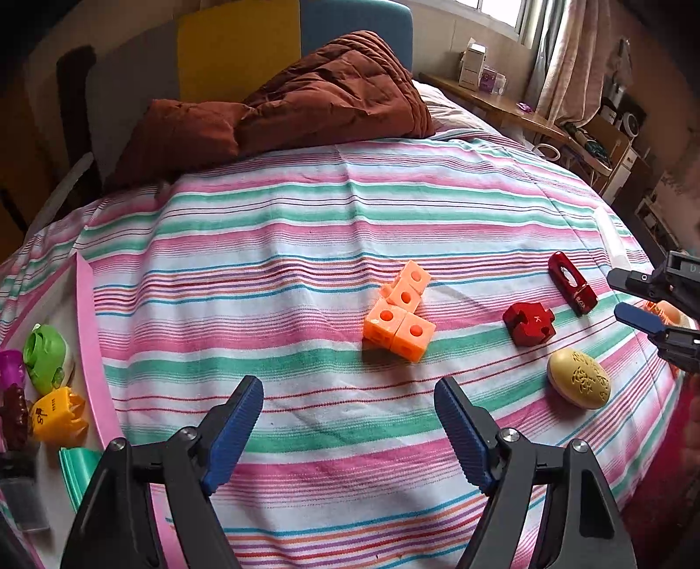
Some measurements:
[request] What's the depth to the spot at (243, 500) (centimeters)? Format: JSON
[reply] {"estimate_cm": 10.6}
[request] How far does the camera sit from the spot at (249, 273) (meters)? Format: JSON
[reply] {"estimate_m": 0.190}
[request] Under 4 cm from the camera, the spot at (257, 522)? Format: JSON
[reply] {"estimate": false}
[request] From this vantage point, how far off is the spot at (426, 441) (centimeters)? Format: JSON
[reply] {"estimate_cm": 13.5}
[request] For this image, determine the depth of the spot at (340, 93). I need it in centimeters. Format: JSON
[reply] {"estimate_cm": 29.4}
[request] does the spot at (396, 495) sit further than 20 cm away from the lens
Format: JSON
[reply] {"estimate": false}
